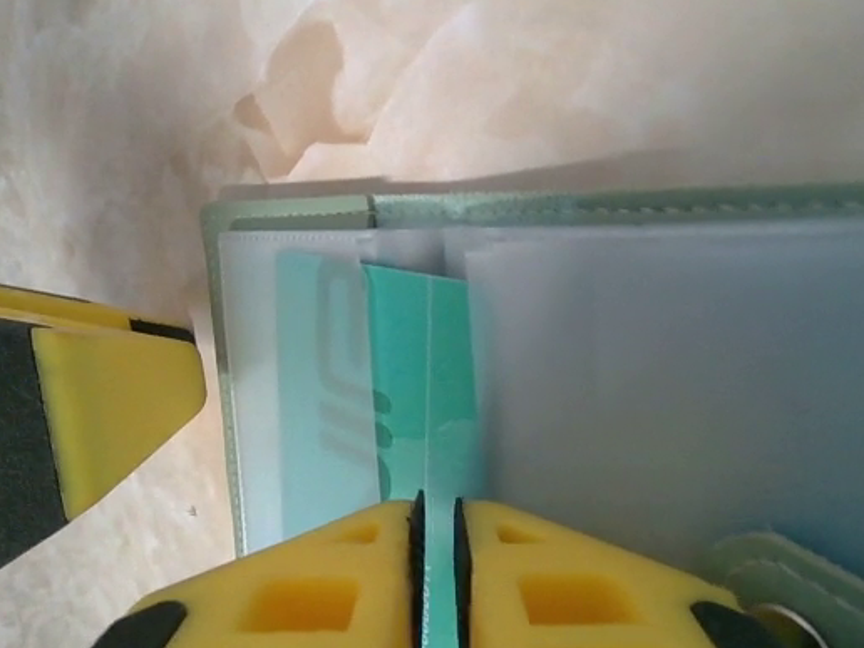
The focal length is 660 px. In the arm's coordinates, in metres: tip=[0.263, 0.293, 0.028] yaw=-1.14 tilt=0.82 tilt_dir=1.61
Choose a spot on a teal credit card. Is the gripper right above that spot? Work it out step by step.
Teal credit card: at (417, 360)
Going straight down, the gripper lands at: (452, 525)
Gap right in the picture ≈ -0.008 m
Gap up in the picture ≈ 0.023 m
Picture right, in the arm's axes = (cos(yaw), sin(yaw)) = (cos(-1.14), sin(-1.14)) = (0.418, -0.909)
Picture up, in the arm's axes = (-sin(yaw), cos(yaw)) = (0.909, 0.418)
Move = gap right × picture right + gap up × picture up = -0.008 × (0.418, -0.909) + 0.023 × (0.909, 0.418) = (0.018, 0.017) m
Target = tip + move = (0.263, 0.293) + (0.018, 0.017) = (0.281, 0.310) m
Length of the move = √(0.018² + 0.017²) = 0.025 m
Lined up (within 0.02 m)? 0.025 ≥ 0.02, so no
